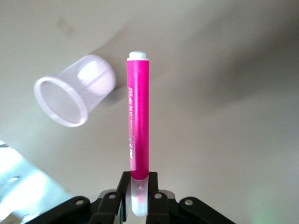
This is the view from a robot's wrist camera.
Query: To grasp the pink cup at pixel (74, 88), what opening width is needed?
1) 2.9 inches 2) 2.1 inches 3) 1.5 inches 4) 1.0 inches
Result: 1
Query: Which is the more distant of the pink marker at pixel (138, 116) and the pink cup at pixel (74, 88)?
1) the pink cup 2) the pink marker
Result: 1
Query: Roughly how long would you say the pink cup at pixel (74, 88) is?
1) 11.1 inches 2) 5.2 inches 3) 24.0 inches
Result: 2
